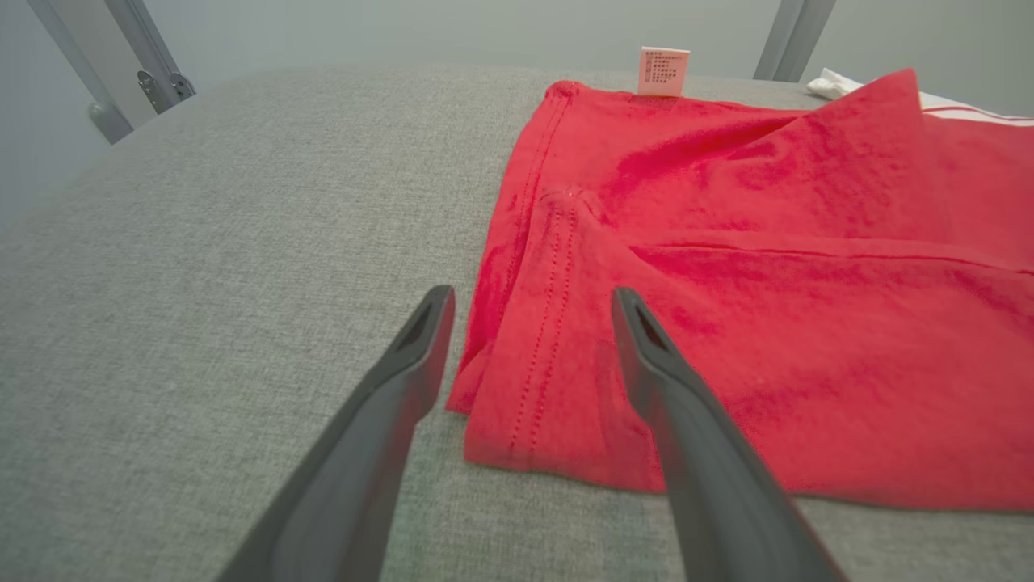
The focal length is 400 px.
<question>The small white tag seen at (662, 61) won't move. To reach it, does the red fabric seen at (759, 277) go up or down in the image?</question>
<answer>up</answer>
<question>For the small white tag seen at (662, 61) to reach the red fabric seen at (759, 277), which depth direction relative to the camera is needed: farther or closer?</question>
<answer>closer</answer>
<question>Is the width of the small white tag seen at (662, 61) small enough for fingers that open to 4.1 cm?</question>
<answer>yes</answer>
<question>Considering only horizontal position, should the red fabric seen at (759, 277) be moved right or left to be centred in the frame?</question>
<answer>left</answer>
